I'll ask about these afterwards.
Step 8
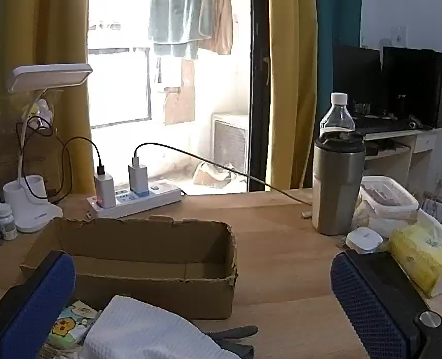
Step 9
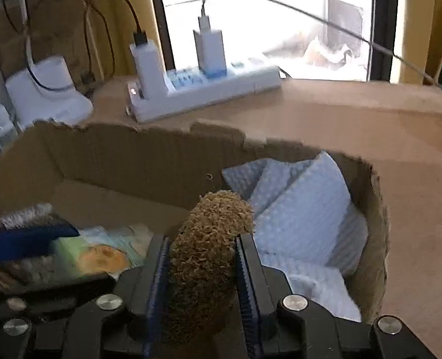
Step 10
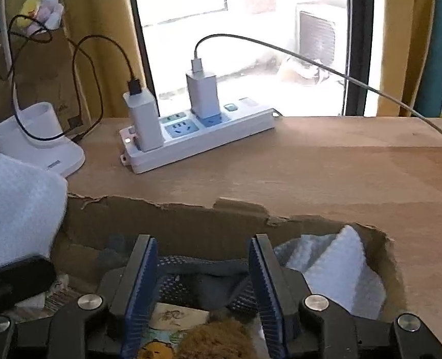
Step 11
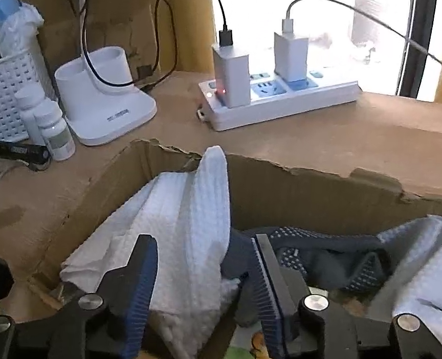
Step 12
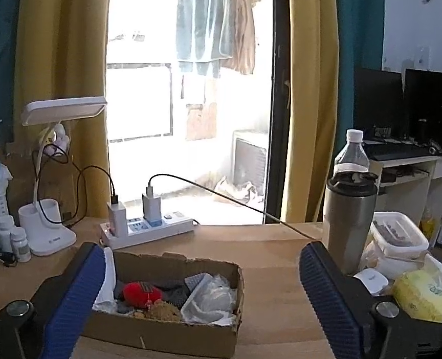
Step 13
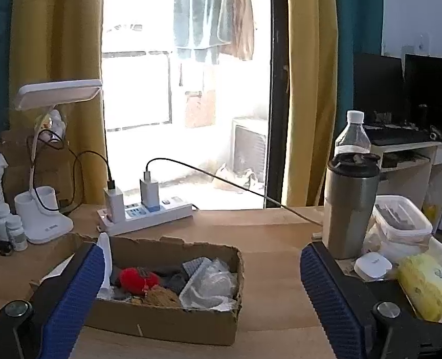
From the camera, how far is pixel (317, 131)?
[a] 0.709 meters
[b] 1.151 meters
[b] 1.151 meters
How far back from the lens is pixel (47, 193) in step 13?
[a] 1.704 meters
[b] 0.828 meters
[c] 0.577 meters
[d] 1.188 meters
[c] 0.577 meters
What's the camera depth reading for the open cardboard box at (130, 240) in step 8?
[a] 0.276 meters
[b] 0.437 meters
[b] 0.437 meters
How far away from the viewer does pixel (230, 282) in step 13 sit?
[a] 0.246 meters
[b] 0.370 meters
[b] 0.370 meters
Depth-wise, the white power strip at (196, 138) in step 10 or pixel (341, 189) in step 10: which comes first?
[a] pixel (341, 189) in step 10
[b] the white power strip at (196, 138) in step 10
[a] pixel (341, 189) in step 10
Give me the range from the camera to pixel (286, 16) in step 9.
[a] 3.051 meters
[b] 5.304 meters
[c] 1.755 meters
[c] 1.755 meters
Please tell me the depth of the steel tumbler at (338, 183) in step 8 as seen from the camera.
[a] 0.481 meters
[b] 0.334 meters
[a] 0.481 meters
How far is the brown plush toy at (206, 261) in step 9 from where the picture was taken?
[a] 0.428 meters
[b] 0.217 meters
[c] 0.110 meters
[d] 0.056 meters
[c] 0.110 meters
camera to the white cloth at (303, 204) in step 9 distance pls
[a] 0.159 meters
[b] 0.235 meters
[a] 0.159 meters
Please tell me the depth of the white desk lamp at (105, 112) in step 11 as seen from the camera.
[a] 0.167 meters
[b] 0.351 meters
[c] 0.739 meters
[b] 0.351 meters
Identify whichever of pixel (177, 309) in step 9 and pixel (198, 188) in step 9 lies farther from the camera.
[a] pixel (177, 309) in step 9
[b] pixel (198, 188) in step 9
[b] pixel (198, 188) in step 9
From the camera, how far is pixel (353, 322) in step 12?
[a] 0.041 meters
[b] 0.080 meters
[b] 0.080 meters
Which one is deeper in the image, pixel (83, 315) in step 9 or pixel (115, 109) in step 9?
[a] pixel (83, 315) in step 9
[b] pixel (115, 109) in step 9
[b] pixel (115, 109) in step 9
